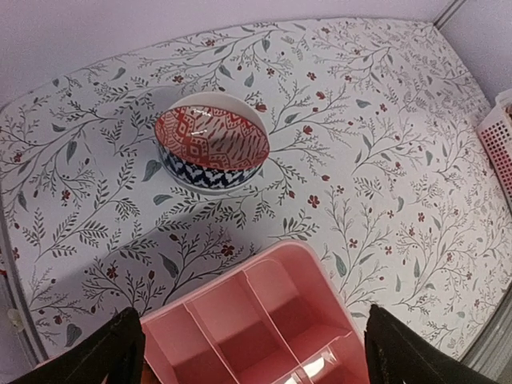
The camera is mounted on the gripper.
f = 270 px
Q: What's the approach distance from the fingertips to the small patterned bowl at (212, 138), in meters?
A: The small patterned bowl at (212, 138) lies ahead of the gripper tips, along the gripper axis, by 0.250 m.
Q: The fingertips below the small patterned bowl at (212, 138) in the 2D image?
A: Yes.
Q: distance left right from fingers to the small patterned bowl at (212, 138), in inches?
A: With respect to the gripper tips, the lateral displacement of the small patterned bowl at (212, 138) is 2.0 in left.
